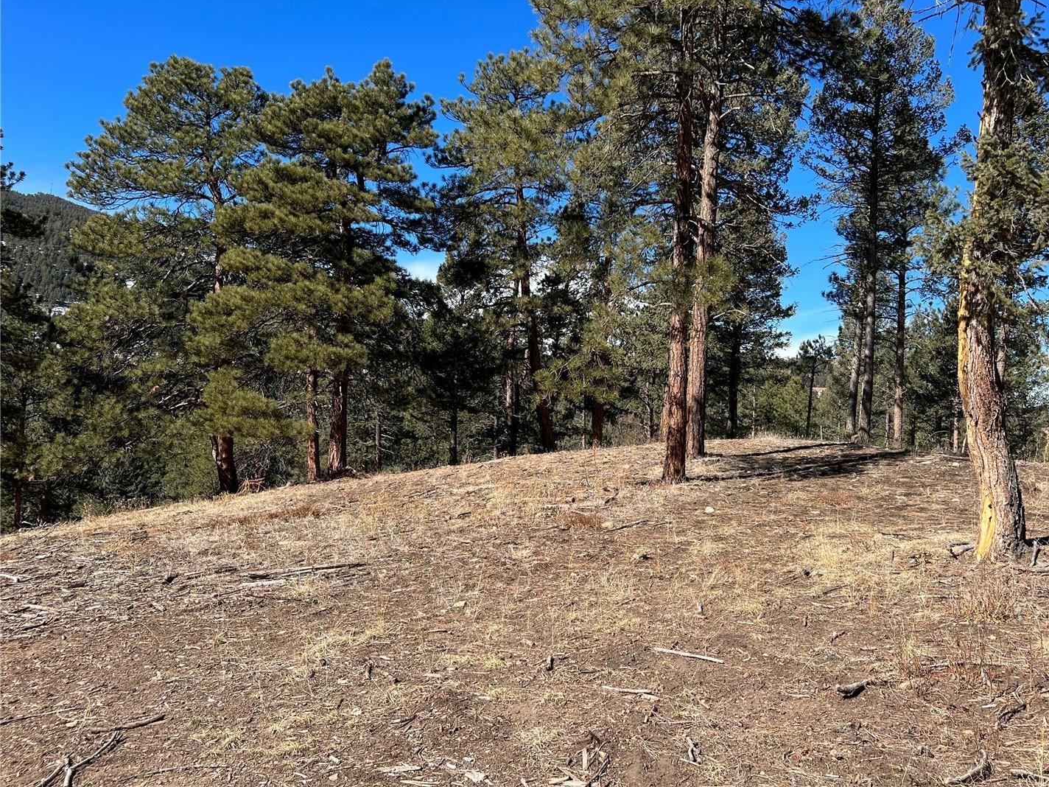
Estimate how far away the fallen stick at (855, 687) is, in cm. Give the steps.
Edges: (835, 690), (875, 681)
True size ~ 26.6 cm
Size in pixels = sqrt((875 - 835)**2 + (690 - 681)**2) = 41 px
Focal length ~ 600 px
Distance = focal length * true size / size in pixels = 600 * 26.6 / 41 = 389.3 cm
